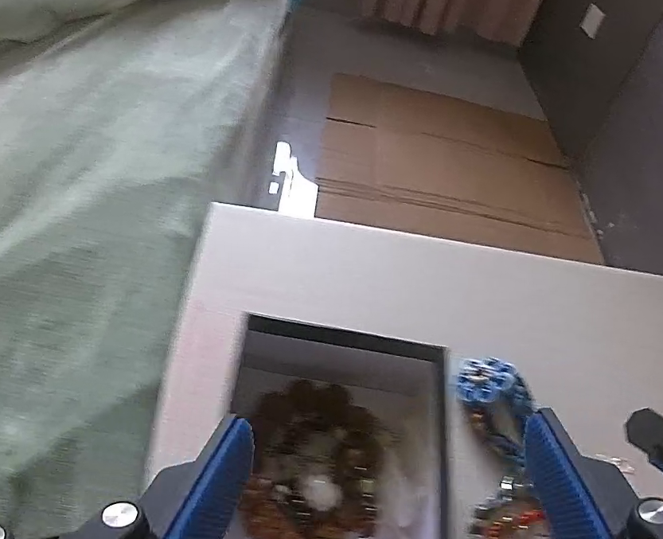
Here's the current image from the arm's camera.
what is distance of the spot at column 580, row 329 to the camera
Roughly is fine. 0.34 metres
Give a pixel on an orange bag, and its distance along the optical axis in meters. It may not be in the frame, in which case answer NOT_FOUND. NOT_FOUND
is there a black jewelry box here yes
What's the camera's distance to the spot at column 623, row 379? Roughly is fine. 0.31 metres
